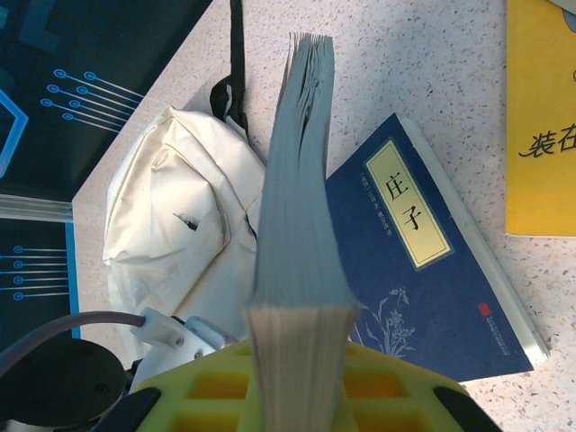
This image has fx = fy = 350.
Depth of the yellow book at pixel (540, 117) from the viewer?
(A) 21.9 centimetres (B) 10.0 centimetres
(A) 21.9 centimetres
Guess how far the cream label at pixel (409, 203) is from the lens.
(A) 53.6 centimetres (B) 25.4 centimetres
(B) 25.4 centimetres
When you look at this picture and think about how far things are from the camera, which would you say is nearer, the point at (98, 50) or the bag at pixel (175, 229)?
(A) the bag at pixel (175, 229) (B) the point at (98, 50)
(A) the bag at pixel (175, 229)
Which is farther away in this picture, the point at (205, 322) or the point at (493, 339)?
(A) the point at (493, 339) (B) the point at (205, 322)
(B) the point at (205, 322)
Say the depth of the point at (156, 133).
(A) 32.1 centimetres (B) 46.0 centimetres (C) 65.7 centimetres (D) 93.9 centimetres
(B) 46.0 centimetres
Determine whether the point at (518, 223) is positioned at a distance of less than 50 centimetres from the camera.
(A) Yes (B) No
(A) Yes
